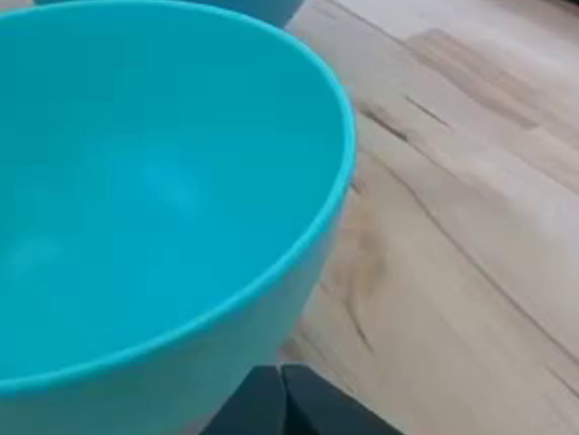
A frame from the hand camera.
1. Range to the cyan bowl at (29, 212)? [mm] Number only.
213
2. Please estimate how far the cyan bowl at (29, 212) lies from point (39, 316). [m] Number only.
0.038
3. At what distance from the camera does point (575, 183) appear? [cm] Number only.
26.1
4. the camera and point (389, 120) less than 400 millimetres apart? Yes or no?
yes
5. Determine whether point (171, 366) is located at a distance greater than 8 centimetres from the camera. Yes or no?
yes
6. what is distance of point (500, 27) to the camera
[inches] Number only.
14.0
